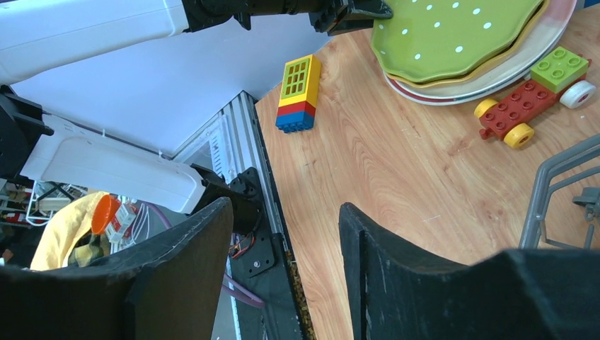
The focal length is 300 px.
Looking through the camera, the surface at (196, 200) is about 427 millimeters away.
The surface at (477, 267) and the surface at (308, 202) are 461 millimeters apart.
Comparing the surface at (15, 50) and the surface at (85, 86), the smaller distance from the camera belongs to the surface at (15, 50).
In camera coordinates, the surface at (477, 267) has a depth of 39 millimeters.
